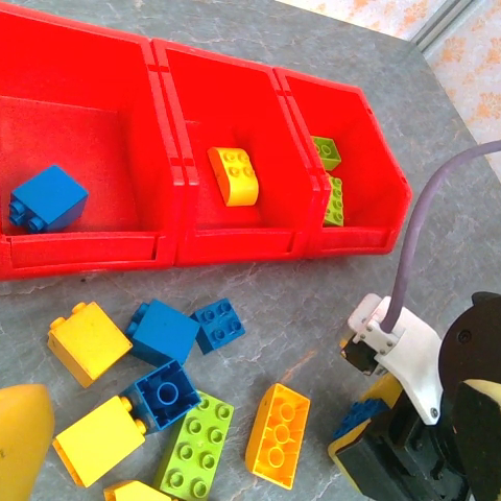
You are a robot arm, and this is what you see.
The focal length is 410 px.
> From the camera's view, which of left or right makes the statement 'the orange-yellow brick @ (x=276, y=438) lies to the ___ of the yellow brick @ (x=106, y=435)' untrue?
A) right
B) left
B) left
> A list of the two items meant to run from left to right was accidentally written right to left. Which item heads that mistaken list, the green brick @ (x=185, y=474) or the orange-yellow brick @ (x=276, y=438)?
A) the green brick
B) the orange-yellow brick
B) the orange-yellow brick
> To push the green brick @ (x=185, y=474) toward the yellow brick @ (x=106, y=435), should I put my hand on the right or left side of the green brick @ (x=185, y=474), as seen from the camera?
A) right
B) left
A) right
